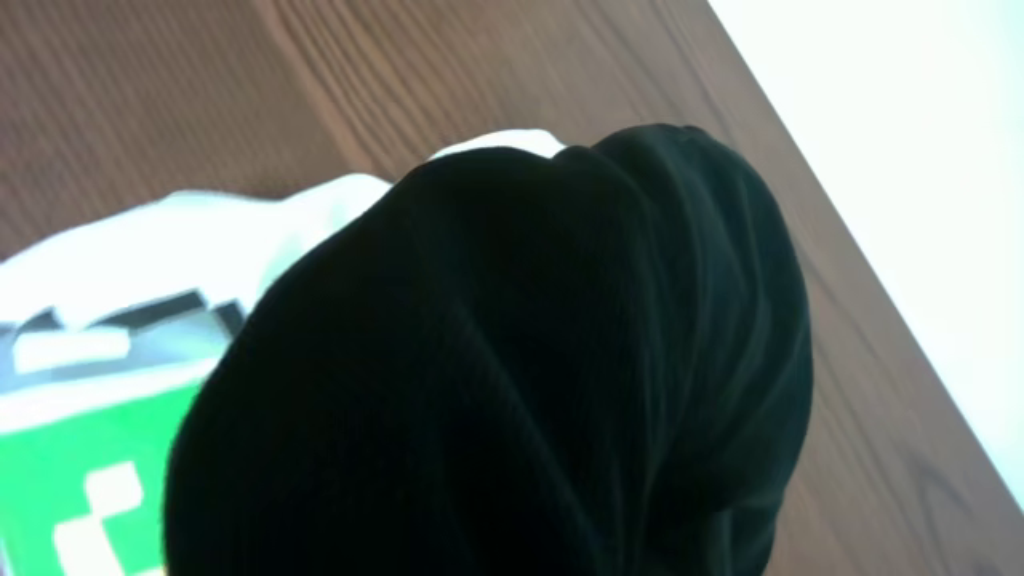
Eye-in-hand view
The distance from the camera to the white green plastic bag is 0.119 m.
